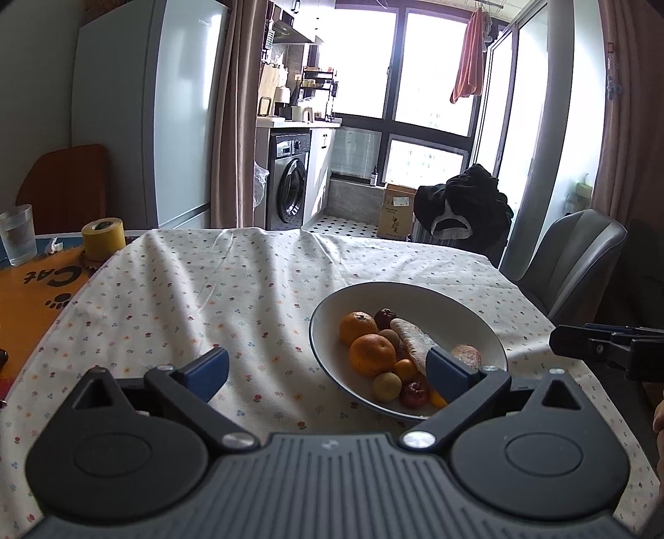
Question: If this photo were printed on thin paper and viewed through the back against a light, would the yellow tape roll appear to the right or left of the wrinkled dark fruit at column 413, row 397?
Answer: Right.

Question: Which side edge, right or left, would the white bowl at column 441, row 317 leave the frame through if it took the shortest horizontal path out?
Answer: Right.

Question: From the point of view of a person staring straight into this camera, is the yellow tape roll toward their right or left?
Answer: Right.

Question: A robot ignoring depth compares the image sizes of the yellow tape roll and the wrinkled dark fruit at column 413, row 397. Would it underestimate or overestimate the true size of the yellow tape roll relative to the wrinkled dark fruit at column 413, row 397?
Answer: Underestimate.

